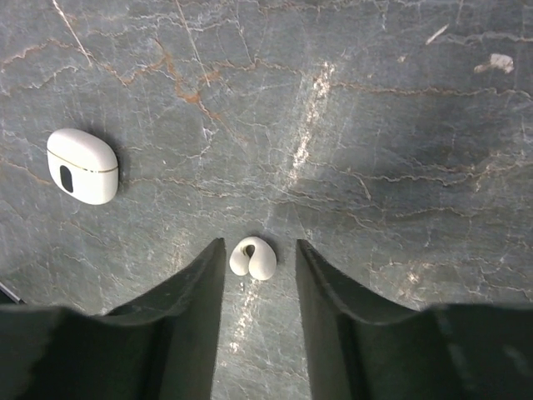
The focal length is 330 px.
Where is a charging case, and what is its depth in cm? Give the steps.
Pixel: (82, 162)
Opposite edges: (48, 149), (118, 184)
Size in the image = √((118 − 48)² + (184 − 149)²) = 78 px
True size ≈ 4.9 cm
Distance from the camera = focal length × true size ÷ size in the image = 330 × 4.9 ÷ 78 = 20.7 cm
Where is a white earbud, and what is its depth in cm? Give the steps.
Pixel: (261, 262)
Opposite edges: (250, 273), (258, 237)
Size in the image = √((258 − 250)² + (273 − 237)²) = 37 px
True size ≈ 1.9 cm
Distance from the camera = focal length × true size ÷ size in the image = 330 × 1.9 ÷ 37 = 16.9 cm
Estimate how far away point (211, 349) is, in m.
0.10
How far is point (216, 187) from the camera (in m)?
0.18
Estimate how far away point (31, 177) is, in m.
0.27
